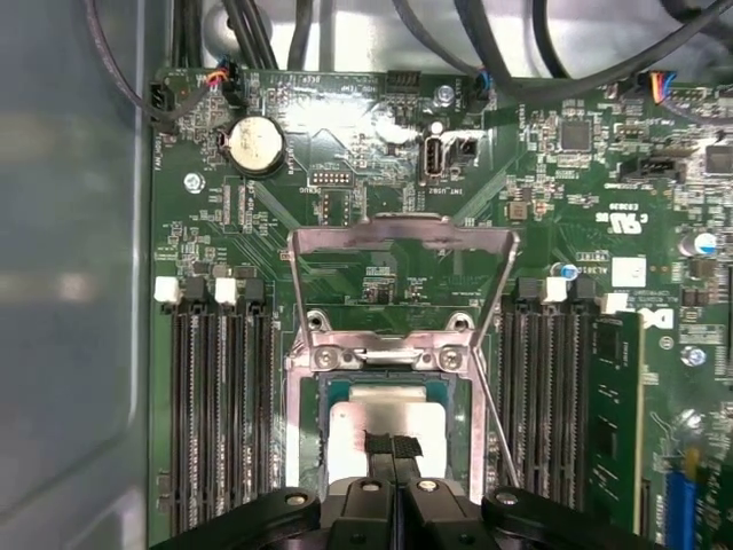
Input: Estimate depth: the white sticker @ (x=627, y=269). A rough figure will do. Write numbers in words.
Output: eighteen centimetres
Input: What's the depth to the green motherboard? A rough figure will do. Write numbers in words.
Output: eighteen centimetres
